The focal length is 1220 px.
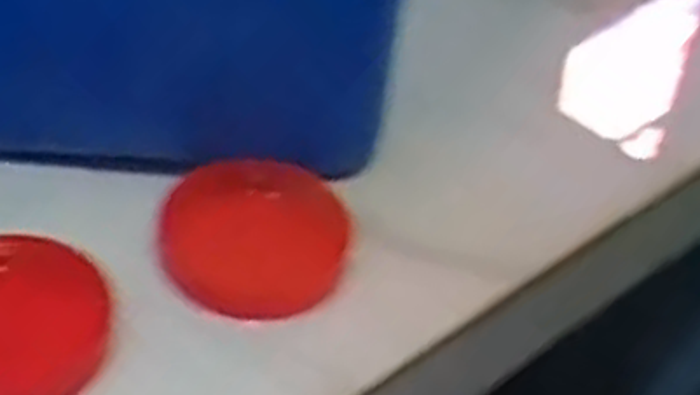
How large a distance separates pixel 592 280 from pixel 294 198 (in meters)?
0.479

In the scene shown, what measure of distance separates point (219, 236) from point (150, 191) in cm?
6.9

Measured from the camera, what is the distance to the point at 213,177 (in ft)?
2.751

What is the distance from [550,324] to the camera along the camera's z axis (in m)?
1.285

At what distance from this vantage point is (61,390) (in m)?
0.713

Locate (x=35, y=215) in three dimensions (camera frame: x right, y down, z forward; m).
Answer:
(-0.219, 0.013, 0.838)

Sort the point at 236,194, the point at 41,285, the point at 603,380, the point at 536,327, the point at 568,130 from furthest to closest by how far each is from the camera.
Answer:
the point at 568,130, the point at 603,380, the point at 536,327, the point at 236,194, the point at 41,285

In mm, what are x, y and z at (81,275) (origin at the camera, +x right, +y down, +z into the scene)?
(-155, 45, 695)

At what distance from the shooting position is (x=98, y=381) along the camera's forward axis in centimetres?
71.4

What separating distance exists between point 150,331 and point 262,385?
0.238 feet

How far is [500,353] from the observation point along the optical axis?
4.339 feet

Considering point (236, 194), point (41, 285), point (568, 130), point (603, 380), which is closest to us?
point (41, 285)

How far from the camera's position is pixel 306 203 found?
2.658 ft

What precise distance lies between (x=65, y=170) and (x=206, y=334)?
0.191 m

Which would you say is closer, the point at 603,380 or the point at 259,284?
the point at 259,284

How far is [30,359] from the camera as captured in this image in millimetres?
707

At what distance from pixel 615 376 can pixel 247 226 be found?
0.792m

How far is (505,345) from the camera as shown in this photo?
4.344 ft

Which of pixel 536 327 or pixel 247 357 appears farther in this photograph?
pixel 536 327

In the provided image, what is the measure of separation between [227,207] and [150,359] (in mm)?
164

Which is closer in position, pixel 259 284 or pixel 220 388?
pixel 220 388

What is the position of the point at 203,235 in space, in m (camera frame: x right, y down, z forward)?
(-0.105, 0.027, 0.870)

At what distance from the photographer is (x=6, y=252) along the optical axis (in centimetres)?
69.2
